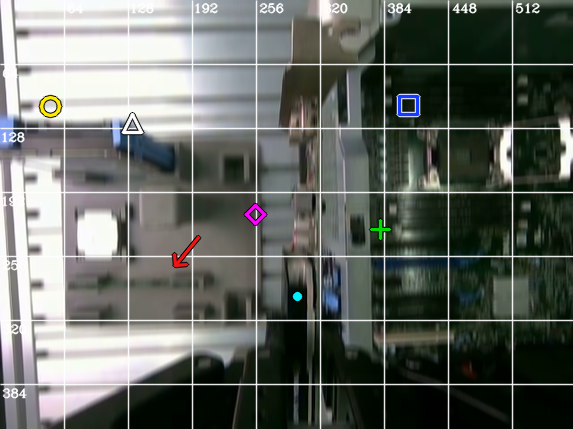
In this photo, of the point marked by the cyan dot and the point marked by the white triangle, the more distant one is the point marked by the white triangle.
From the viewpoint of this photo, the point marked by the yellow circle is 0.392 m away.
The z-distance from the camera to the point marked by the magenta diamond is 0.397 m.
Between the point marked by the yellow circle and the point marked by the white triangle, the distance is 0.093 m.
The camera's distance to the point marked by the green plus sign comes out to 0.387 m.
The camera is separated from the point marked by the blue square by 0.382 m.
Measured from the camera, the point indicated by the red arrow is 0.394 m away.
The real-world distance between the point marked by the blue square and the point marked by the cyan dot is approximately 0.314 m.
